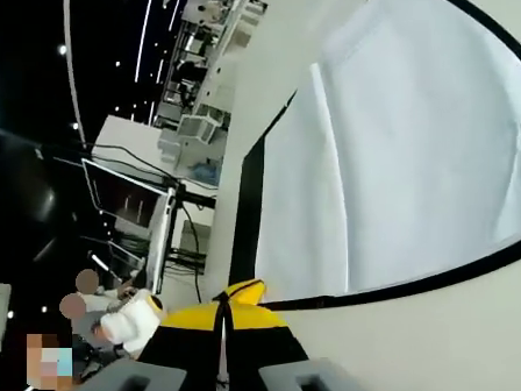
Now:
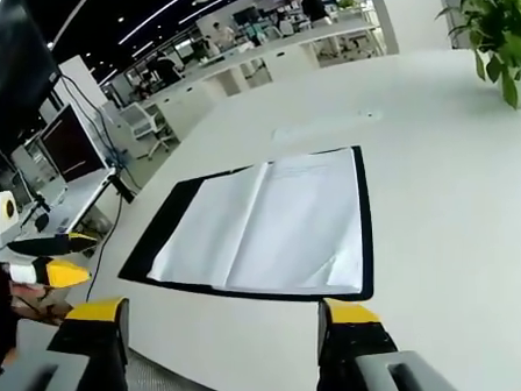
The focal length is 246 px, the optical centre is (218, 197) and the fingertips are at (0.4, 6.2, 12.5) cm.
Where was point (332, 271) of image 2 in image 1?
out of view
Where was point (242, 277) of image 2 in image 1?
[372, 263]
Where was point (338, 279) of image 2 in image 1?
out of view
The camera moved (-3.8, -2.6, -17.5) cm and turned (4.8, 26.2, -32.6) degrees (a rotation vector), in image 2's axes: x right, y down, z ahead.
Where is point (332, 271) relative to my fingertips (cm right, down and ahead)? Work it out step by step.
Same point in image 1: out of view, so can't triangulate
Estimated depth ≈ 26.8 cm
Right of the camera ≈ 13.9 cm
Down from the camera ≈ 9.1 cm
From the fingertips = (right, down, depth) − fingertips = (13.9, 9.1, 26.8) − (0.4, 6.2, 12.5) = (13.5, 2.9, 14.3) cm
Between the fingers? no
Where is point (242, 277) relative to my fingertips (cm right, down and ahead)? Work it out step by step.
Same point in image 1: (372, 263)
Lens distortion: too large to triangulate
Estimated depth ≈ 33.4 cm
Right of the camera ≈ 3.4 cm
Down from the camera ≈ 11.4 cm
From the fingertips = (right, down, depth) − fingertips = (3.4, 11.4, 33.4) − (0.4, 6.2, 12.5) = (3.0, 5.2, 20.9) cm
Between the fingers? no
